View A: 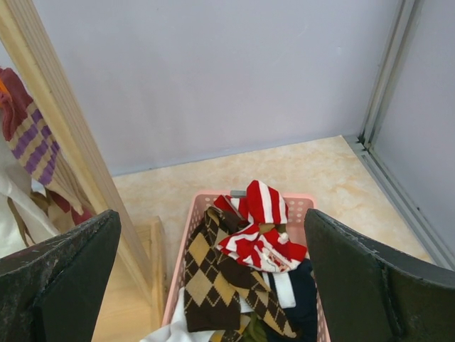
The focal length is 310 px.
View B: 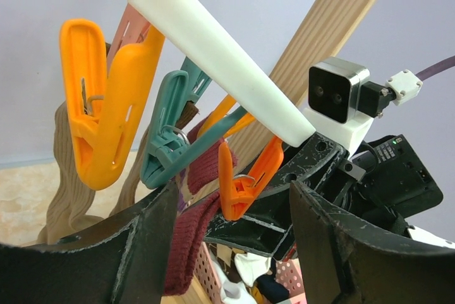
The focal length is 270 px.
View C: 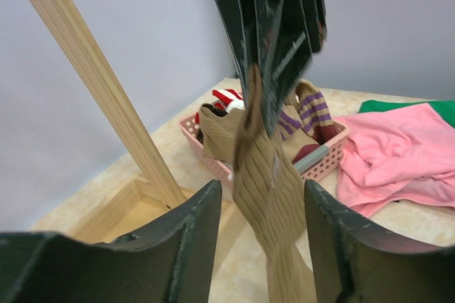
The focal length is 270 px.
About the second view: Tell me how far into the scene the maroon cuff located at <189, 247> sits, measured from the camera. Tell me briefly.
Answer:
5.6 in.
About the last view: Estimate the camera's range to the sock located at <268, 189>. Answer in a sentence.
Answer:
The sock located at <268, 189> sits about 6.6 in away.
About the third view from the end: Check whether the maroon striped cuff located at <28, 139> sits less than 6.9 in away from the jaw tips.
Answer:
no
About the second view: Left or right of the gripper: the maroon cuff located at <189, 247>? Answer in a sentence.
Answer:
Pretty sure it's left.
